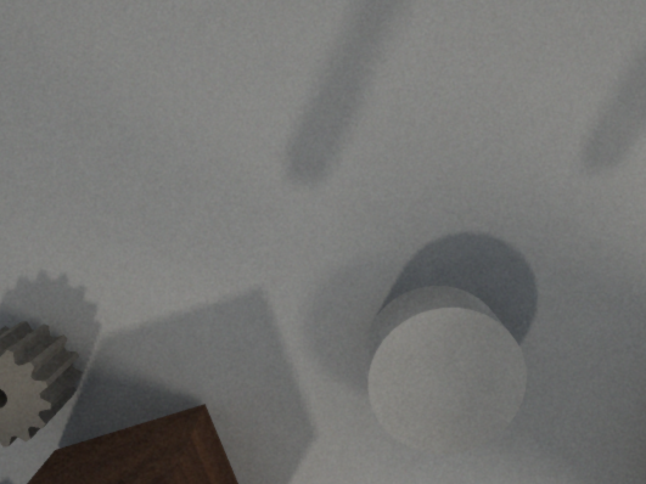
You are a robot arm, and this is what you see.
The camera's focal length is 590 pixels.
Question: How far from the camera would you say the surface at column 437, row 163 is in metres? Tell me briefly.
Answer: Close to 0.154m.

Question: i need the depth for the gear at column 23, row 378
In metres, please. Tell me briefly.
Answer: It's 0.148m away.

Question: The block at column 133, row 466 — depth in metres? Tell me briefly.
Answer: I'd say 0.145m.

